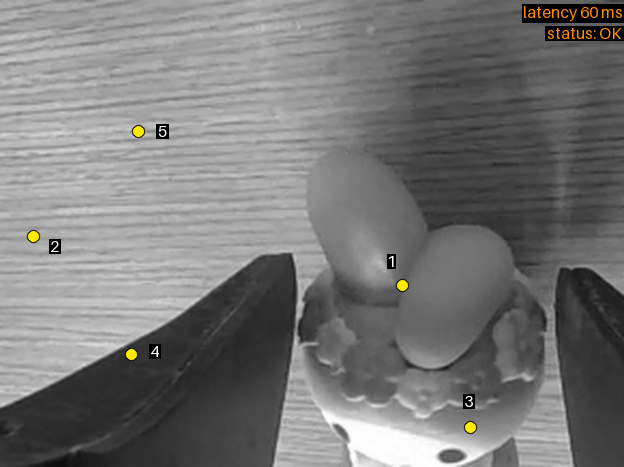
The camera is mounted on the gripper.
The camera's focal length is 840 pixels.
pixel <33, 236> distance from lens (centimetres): 21
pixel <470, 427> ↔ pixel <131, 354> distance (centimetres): 6
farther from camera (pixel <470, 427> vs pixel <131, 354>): pixel <470, 427>
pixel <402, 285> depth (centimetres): 13
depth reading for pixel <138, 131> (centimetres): 18
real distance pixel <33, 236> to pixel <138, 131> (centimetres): 5
